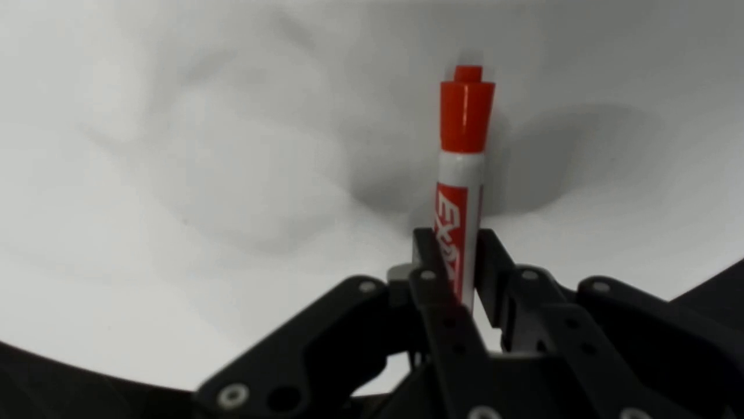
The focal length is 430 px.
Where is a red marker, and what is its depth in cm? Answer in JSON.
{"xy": [461, 169], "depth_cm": 15.1}
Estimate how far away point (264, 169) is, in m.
0.178
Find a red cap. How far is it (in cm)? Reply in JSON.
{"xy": [467, 117], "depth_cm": 14.5}
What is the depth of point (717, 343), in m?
0.096
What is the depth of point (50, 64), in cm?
16.5
